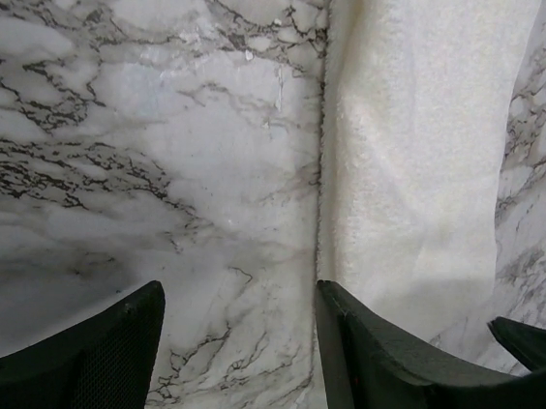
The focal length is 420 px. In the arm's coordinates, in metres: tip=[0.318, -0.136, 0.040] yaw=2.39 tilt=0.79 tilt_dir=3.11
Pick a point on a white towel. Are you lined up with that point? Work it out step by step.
White towel: pixel (417, 164)
Spot straight below the gripper: (197, 261)
Error right in the picture ≈ 0.124 m
Error up in the picture ≈ 0.026 m
Picture right, in the arm's axes = (cos(yaw), sin(yaw)) = (cos(2.39), sin(2.39)) = (-0.731, 0.683)
Picture up, in the arm's axes = (-sin(yaw), cos(yaw)) = (-0.683, -0.731)
Move = error right · picture right + error up · picture up = 0.124 · (-0.731, 0.683) + 0.026 · (-0.683, -0.731) = (-0.108, 0.066) m
Goal = tip + move = (0.318, -0.136) + (-0.108, 0.066) = (0.210, -0.070) m
Length of the move = √((-0.108)² + 0.066²) = 0.127 m
Lined up (within 0.02 m)? 0.127 ≥ 0.02, so no
